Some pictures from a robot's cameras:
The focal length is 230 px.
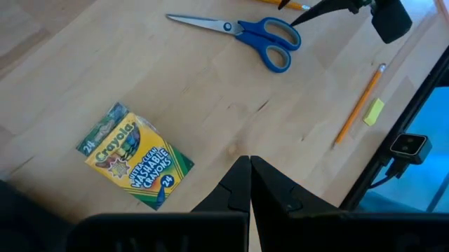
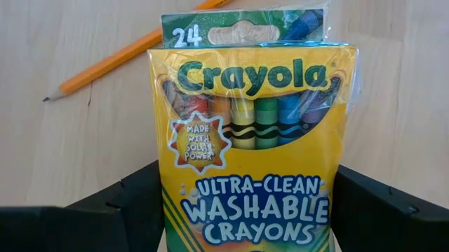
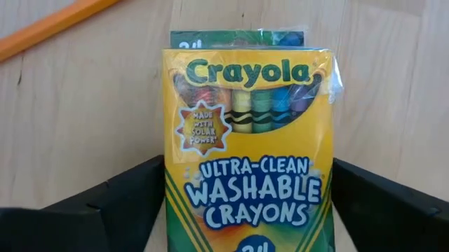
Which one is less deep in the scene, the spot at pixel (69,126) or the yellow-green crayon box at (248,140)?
yellow-green crayon box at (248,140)

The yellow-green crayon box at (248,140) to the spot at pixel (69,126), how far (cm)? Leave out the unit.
9

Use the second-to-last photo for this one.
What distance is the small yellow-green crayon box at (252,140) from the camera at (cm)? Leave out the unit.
8

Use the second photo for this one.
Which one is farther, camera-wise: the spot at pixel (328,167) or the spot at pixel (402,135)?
spot at pixel (402,135)

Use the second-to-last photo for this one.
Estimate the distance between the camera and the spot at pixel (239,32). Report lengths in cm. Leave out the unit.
9

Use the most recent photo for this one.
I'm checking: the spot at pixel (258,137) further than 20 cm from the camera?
No.

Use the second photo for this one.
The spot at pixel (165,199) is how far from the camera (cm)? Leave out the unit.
8

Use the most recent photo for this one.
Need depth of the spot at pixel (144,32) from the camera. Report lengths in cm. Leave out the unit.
12

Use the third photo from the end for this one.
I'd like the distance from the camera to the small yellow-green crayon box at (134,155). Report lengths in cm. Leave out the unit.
25

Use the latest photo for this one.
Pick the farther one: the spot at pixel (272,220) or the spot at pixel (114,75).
spot at pixel (114,75)

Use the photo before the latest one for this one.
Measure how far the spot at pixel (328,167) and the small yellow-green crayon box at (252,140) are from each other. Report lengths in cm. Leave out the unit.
3

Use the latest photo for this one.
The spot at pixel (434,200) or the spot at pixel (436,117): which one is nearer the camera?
spot at pixel (434,200)

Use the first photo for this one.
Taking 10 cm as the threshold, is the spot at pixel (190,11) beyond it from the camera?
Yes.

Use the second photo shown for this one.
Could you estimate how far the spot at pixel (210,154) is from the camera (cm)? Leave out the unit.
8

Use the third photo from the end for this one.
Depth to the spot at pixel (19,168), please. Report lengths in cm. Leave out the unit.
24

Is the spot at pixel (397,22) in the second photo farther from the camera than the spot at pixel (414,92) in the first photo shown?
No.

